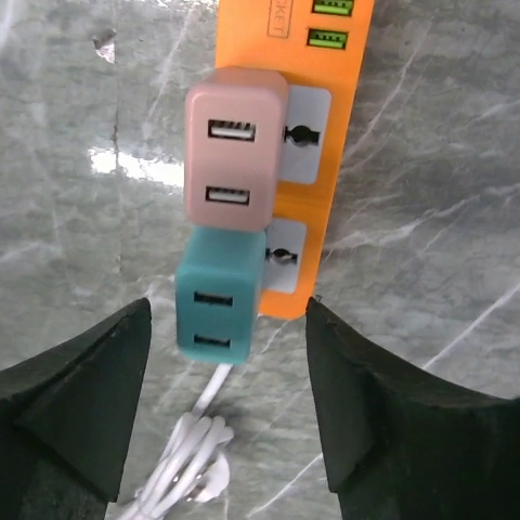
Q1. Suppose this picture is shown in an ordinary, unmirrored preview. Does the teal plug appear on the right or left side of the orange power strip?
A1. Left.

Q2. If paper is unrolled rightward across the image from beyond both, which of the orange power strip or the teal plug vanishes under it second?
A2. The orange power strip.

